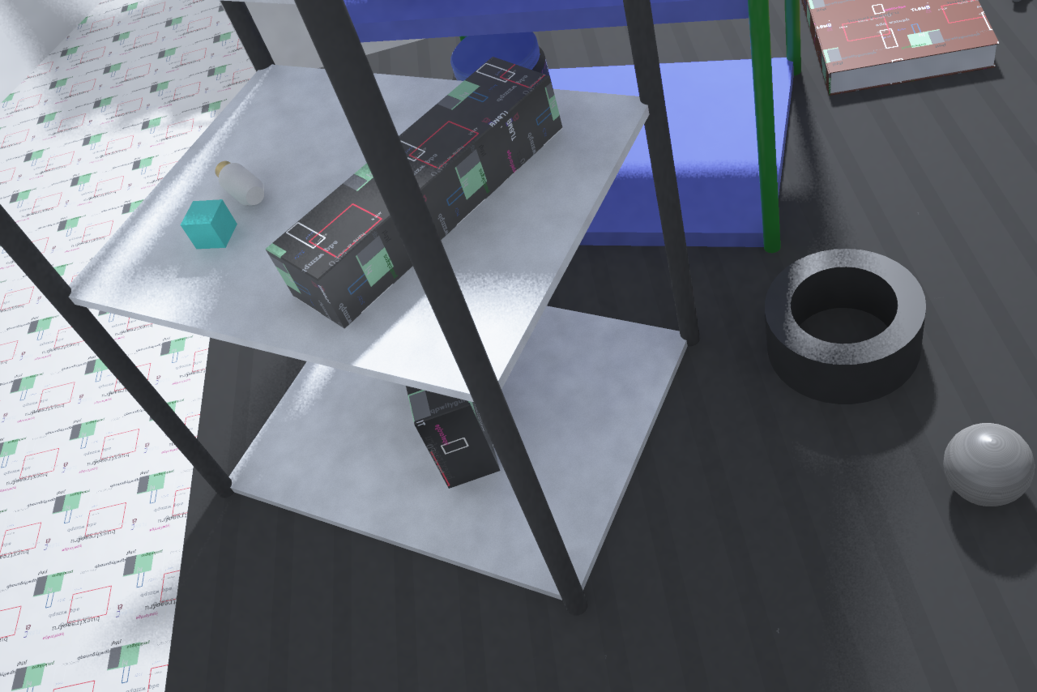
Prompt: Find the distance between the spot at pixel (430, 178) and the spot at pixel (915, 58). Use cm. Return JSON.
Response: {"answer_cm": 58.5}

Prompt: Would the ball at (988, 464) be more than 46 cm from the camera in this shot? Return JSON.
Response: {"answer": true}

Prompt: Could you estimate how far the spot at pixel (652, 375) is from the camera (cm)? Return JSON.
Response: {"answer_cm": 79.5}

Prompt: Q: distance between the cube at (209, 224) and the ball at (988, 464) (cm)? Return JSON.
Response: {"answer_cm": 51.4}

